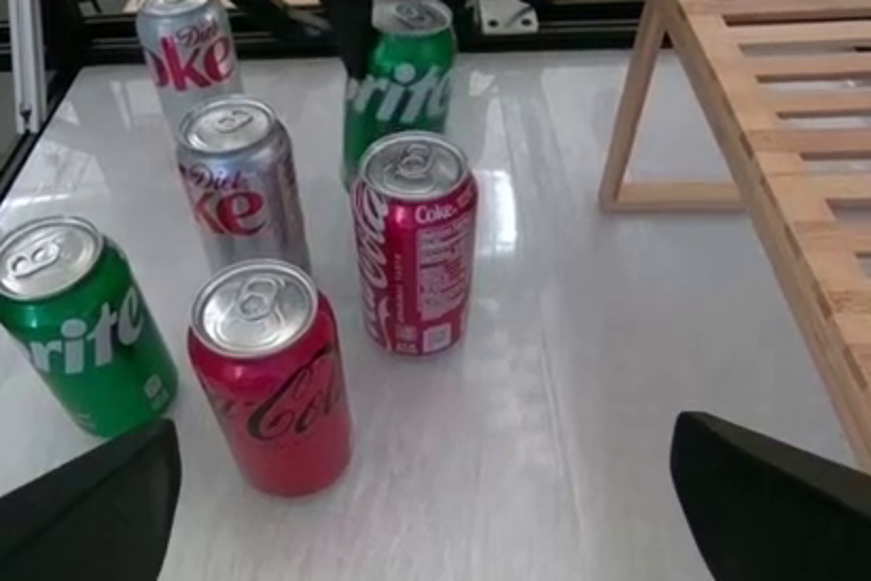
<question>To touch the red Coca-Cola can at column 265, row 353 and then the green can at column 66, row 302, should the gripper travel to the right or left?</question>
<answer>left</answer>
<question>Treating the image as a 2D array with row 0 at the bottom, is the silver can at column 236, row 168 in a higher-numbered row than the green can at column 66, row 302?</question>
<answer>yes</answer>
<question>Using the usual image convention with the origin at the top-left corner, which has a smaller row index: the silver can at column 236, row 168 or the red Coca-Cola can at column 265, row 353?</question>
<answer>the silver can</answer>
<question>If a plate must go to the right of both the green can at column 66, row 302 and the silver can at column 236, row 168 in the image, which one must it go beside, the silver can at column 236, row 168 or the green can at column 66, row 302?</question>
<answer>the silver can</answer>
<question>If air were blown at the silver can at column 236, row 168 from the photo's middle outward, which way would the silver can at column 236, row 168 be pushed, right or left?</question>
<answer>left</answer>
